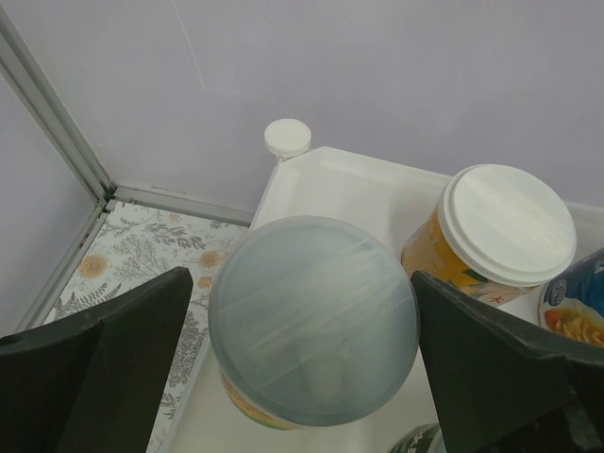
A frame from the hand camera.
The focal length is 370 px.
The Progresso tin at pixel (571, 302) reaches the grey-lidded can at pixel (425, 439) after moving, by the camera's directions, 10 cm to the left, 4 cm down and 6 cm back.
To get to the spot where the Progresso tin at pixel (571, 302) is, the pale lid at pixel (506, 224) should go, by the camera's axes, 5 cm to the right, 4 cm down and 3 cm forward.
